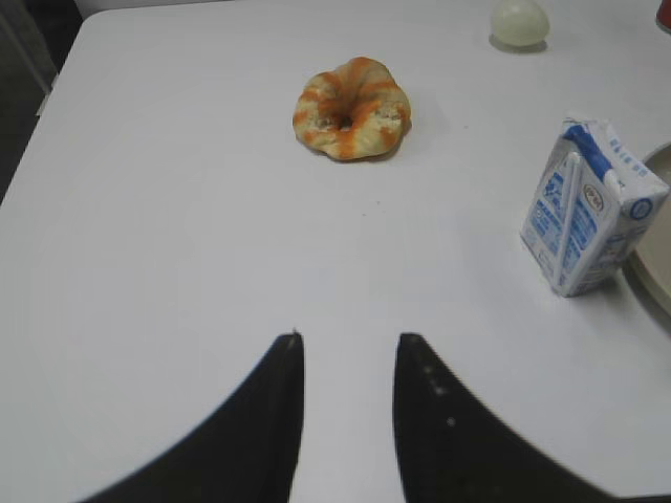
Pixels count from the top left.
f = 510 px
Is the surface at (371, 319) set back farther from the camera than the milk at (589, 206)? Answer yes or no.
yes
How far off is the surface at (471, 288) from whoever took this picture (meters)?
~0.358 meters
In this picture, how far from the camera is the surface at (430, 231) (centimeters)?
~38.9 centimeters
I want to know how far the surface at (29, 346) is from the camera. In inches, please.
~13.5 inches
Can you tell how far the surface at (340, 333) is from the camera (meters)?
~0.341 meters
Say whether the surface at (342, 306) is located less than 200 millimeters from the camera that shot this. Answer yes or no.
no
